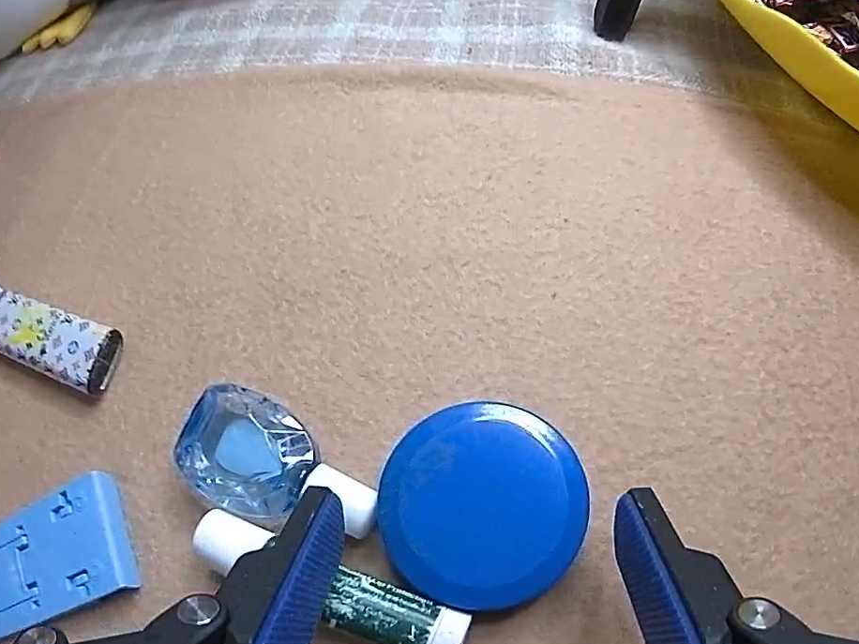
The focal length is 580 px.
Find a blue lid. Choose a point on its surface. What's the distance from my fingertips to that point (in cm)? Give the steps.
Where the fingertips would meet: at (481, 508), depth: about 12.9 cm
Blue lid: at (481, 491), depth: about 13.1 cm
Forward = object depth - fingertip depth = 13.1 - 12.9 = 0.2 cm
Right of the fingertips: about 0.0 cm
Down from the fingertips: about -0.4 cm
Straight-line distance = sqrt(forward^2 + right^2 + down^2) = sqrt(0.2^2 + 0.0^2 + (-0.4)^2) = 0.4 cm
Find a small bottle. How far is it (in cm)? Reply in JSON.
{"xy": [247, 457], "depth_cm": 13.9}
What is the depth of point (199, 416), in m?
0.142
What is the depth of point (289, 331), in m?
0.164
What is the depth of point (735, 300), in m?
0.162
